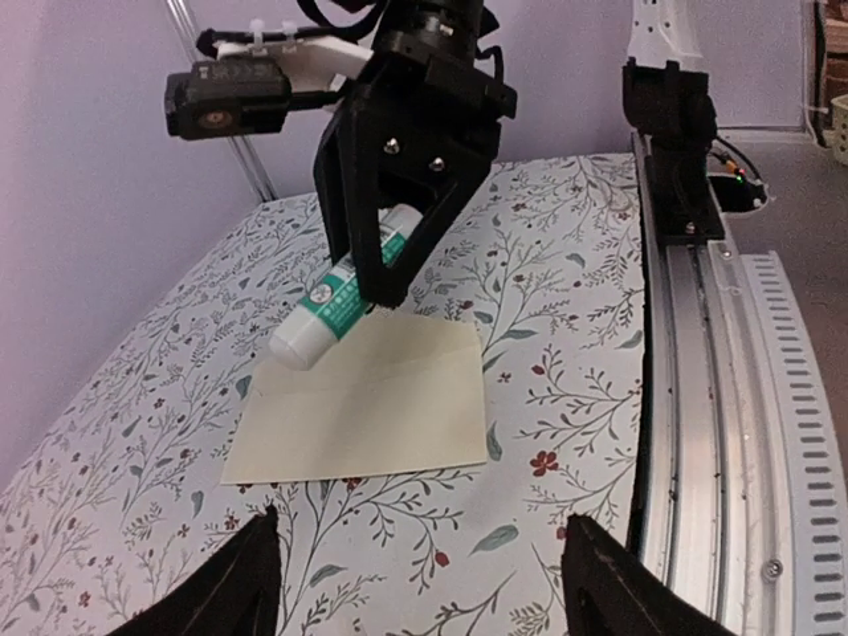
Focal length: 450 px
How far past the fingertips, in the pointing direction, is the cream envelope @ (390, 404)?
Roughly 8.4 inches.
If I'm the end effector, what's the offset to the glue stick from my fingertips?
1.5 inches left, 0.5 inches up and 3.6 inches forward.
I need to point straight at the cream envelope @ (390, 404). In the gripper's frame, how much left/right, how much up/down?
1.0 inches left and 4.8 inches down.
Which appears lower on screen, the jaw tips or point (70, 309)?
The jaw tips.
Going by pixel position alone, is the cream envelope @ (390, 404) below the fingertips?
No.
